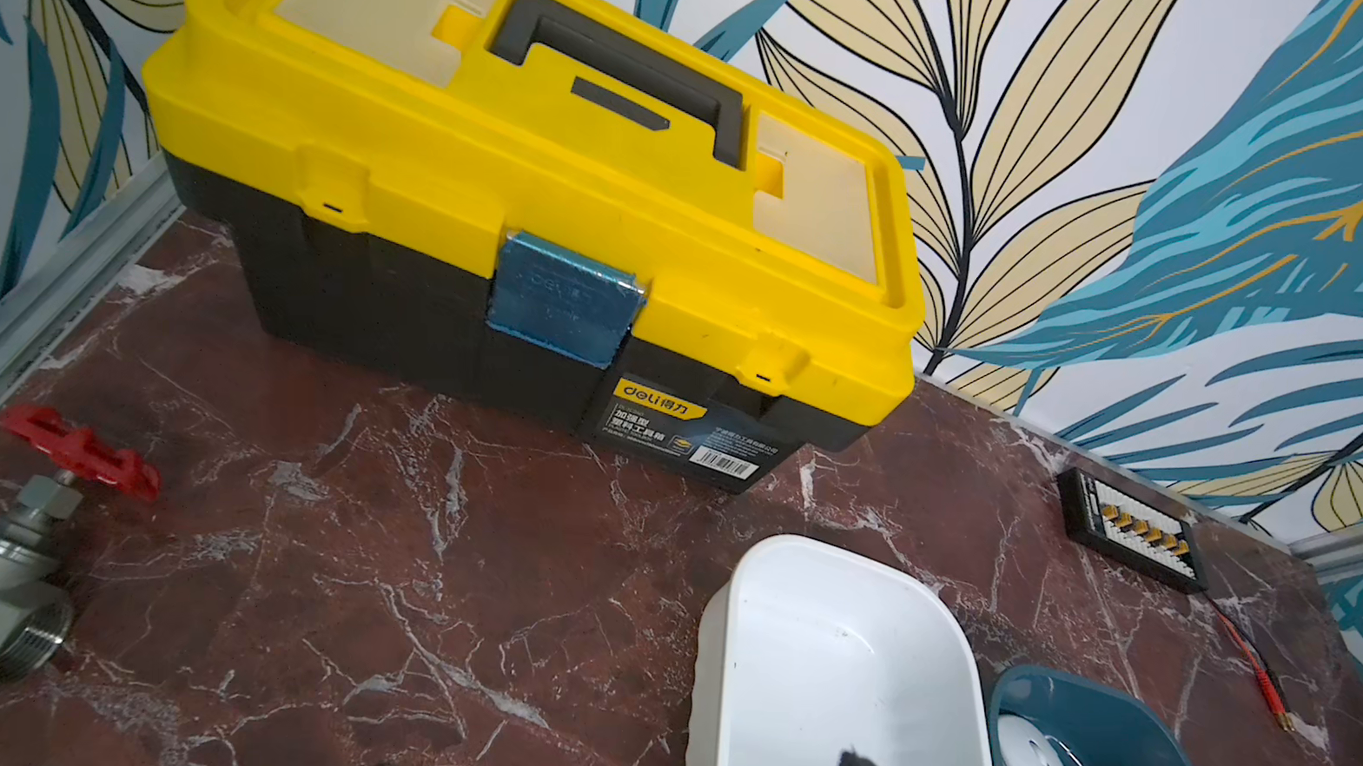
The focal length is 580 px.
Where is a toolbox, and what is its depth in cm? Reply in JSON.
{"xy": [531, 211], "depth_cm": 24.6}
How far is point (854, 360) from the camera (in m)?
0.282
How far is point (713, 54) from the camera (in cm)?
41.1
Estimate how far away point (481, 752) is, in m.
0.298
